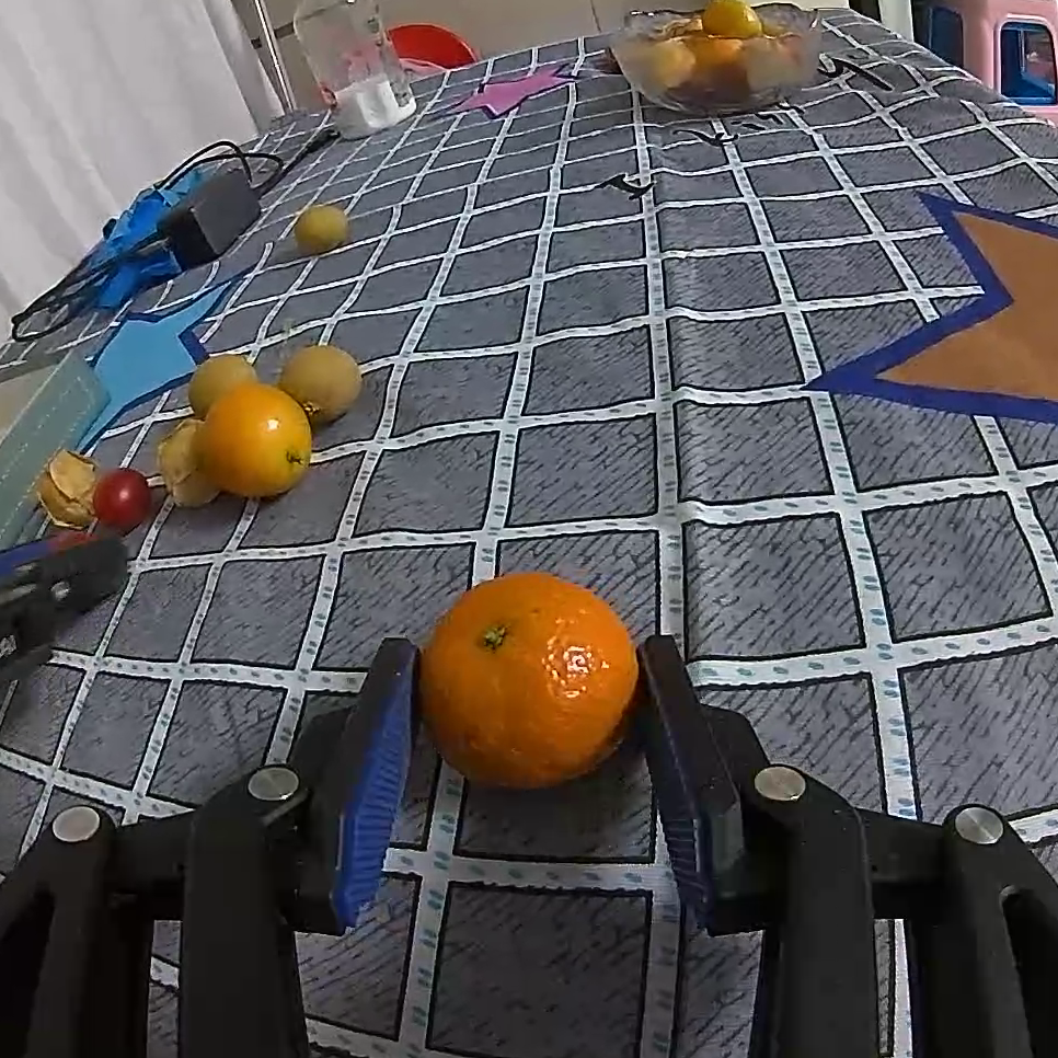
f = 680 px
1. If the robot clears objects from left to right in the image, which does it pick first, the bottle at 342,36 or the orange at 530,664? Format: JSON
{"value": "the bottle"}
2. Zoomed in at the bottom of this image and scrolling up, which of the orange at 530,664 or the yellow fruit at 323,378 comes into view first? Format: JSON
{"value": "the orange"}
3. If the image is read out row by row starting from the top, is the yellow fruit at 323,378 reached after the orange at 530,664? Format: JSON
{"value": "no"}
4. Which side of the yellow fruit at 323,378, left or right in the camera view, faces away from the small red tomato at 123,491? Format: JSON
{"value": "right"}
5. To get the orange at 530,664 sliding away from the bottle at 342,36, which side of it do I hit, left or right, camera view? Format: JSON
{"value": "left"}
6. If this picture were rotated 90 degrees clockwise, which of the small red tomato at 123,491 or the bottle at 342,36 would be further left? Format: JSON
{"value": "the small red tomato"}
